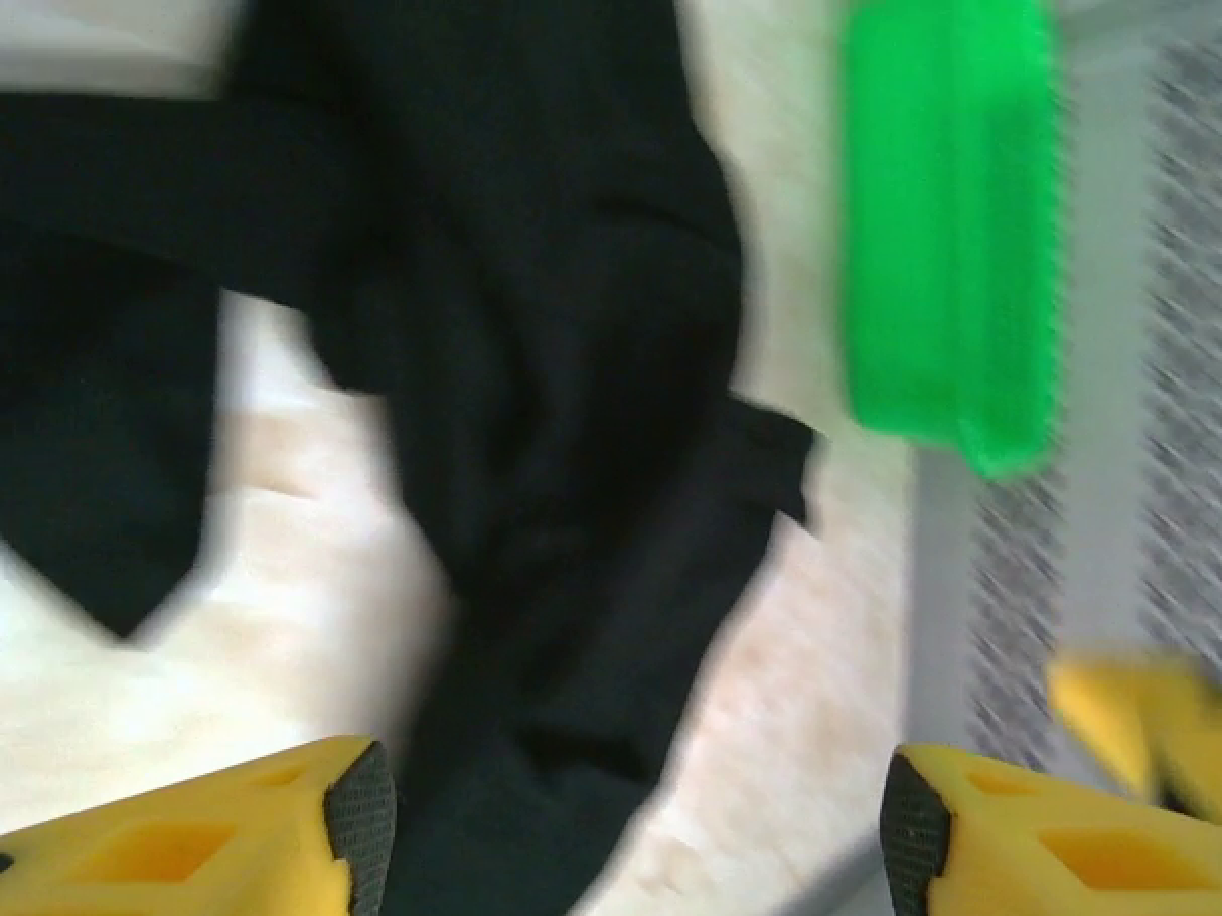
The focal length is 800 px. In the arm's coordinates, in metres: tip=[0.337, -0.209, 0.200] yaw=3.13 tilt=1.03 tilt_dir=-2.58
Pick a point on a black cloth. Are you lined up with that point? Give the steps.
Black cloth: at (476, 186)
Where the gripper would land if it went straight down: (57, 633)
Error right in the image ≈ 0.099 m
Error up in the image ≈ 0.137 m
Image right, in the arm's axes = (cos(yaw), sin(yaw)) = (cos(3.13), sin(3.13)) = (-1.000, 0.012)
Image up, in the arm's axes = (-sin(yaw), cos(yaw)) = (-0.012, -1.000)
Move = error right * image right + error up * image up = 0.099 * (-1.000, 0.012) + 0.137 * (-0.012, -1.000) = (-0.101, -0.136) m
New position = tip + move = (0.337, -0.209) + (-0.101, -0.136) = (0.236, -0.345) m
Length of the move = sqrt((-0.101)^2 + (-0.136)^2) = 0.169 m
Lined up (within 0.02 m)? 0.169 >= 0.02, so no
